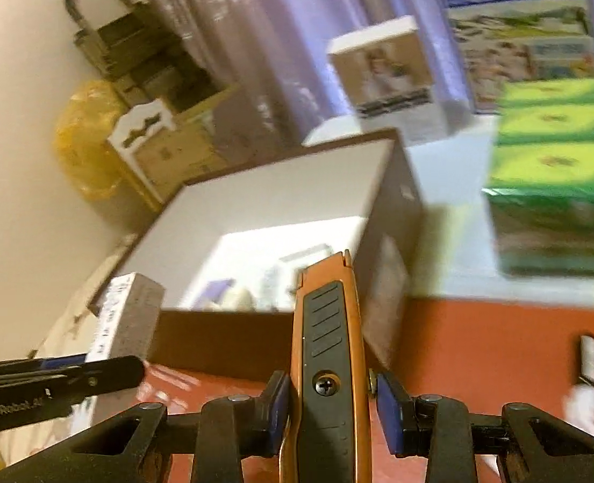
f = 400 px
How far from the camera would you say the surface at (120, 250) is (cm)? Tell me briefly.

Depth: 169.0 cm.

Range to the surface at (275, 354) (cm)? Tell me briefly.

Maybe 32.9 cm.

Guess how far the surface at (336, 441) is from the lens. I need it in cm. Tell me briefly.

Somewhere near 11.0 cm.

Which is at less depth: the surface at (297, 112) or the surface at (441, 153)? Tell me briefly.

It's the surface at (441, 153).

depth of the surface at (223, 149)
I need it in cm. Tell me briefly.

Depth: 126.4 cm.

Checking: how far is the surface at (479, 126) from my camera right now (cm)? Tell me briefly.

Estimated at 57.1 cm.

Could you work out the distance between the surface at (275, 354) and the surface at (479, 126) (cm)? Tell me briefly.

Looks like 47.8 cm.

